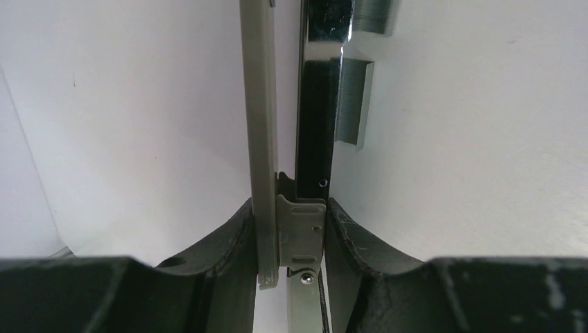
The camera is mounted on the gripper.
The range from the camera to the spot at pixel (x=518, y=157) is 10 centimeters.
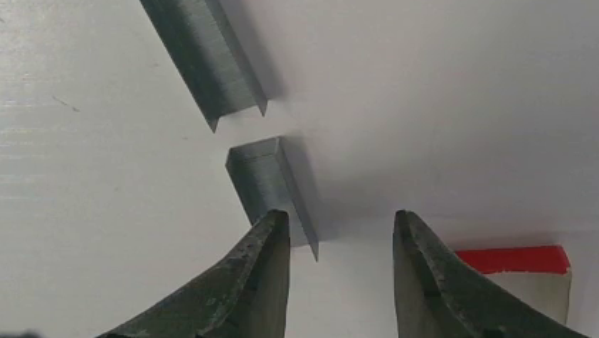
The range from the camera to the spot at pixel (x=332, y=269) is 17 centimeters.
